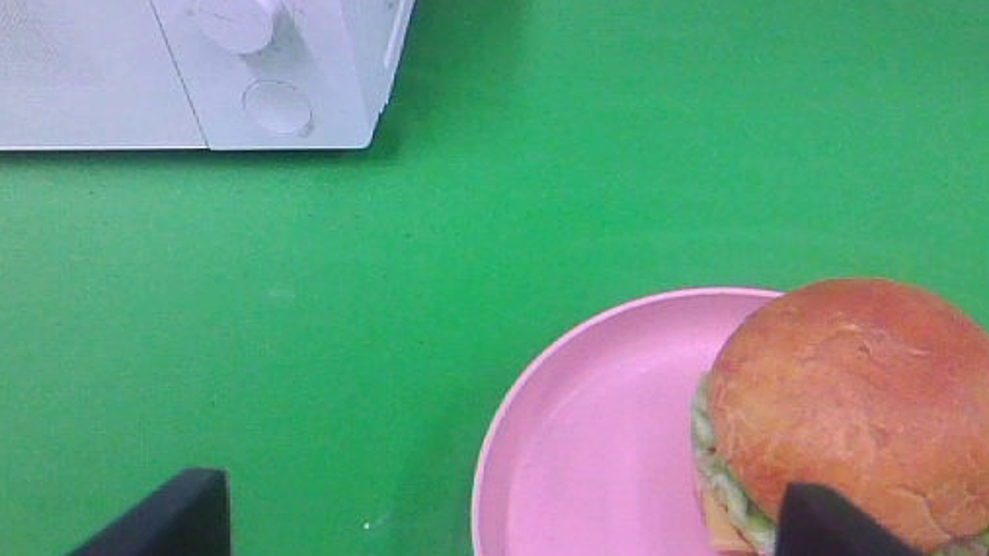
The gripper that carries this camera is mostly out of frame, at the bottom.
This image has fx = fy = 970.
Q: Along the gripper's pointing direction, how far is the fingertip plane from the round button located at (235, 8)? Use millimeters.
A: Close to 373 mm.
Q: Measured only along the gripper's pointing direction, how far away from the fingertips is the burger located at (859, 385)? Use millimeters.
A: Approx. 166 mm.
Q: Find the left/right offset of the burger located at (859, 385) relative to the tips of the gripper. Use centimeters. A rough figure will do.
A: Close to 11 cm to the right.
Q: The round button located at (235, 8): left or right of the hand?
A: I'd say left.
